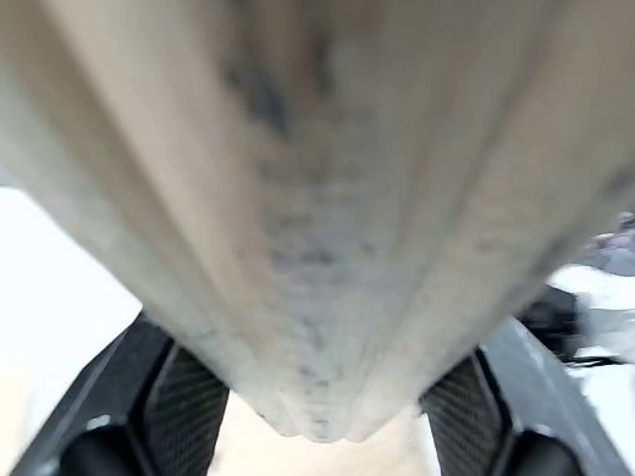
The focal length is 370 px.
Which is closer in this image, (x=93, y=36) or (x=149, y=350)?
(x=93, y=36)

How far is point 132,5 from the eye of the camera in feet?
0.087

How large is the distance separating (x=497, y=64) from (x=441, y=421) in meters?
0.065

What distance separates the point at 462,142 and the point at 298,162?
1.5cm

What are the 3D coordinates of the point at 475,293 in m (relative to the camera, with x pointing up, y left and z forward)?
(-0.008, -0.022, 0.049)

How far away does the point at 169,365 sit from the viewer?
0.060m

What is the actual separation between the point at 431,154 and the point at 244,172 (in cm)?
1.7

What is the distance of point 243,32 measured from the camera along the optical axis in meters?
0.026

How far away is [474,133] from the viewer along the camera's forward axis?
0.032 metres

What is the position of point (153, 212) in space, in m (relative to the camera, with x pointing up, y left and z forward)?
(0.003, 0.017, 0.040)

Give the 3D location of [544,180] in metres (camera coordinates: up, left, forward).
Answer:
(0.006, -0.022, 0.036)

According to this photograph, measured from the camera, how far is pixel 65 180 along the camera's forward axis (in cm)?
3.7

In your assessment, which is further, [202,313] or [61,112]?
[202,313]

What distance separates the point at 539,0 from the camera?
2.6cm

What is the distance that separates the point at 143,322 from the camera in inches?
2.60

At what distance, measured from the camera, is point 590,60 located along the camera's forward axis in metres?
0.028

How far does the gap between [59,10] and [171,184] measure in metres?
0.015

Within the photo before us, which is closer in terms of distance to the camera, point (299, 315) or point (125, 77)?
point (125, 77)

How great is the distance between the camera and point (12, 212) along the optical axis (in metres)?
0.378
